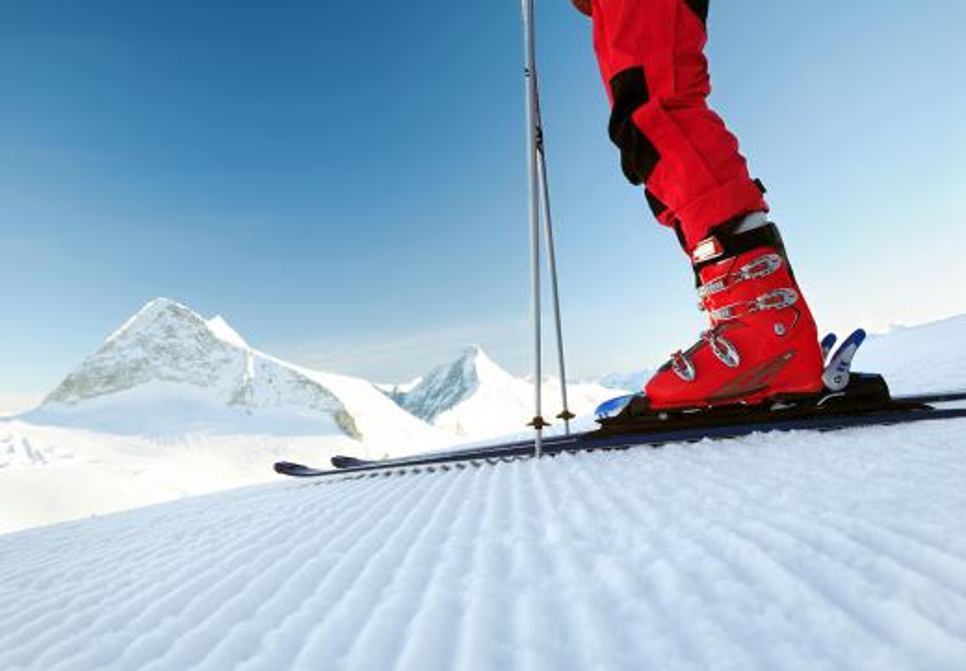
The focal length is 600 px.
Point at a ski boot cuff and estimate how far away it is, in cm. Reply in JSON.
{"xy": [734, 242], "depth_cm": 102.5}
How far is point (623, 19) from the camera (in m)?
1.028
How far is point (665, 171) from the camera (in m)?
1.035
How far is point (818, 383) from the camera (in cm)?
102.0
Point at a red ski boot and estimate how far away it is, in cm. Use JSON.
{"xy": [744, 326], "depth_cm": 102.8}
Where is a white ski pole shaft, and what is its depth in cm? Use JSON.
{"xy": [552, 270], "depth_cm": 118.1}
